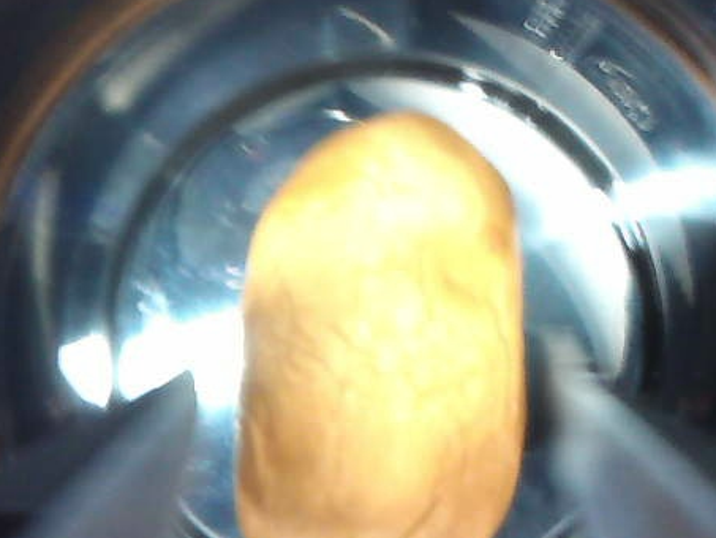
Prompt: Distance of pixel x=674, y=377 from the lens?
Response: 16.7cm.

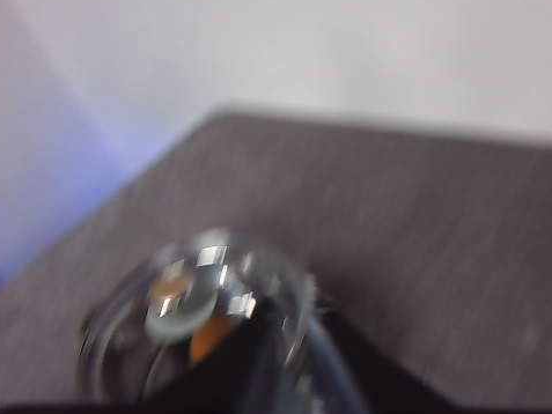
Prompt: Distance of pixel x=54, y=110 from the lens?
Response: 149.9cm.

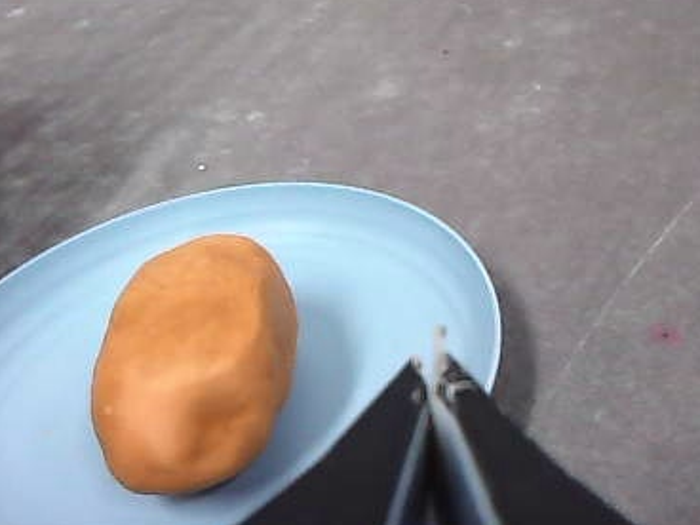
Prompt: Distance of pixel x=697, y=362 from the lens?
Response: 27.9cm.

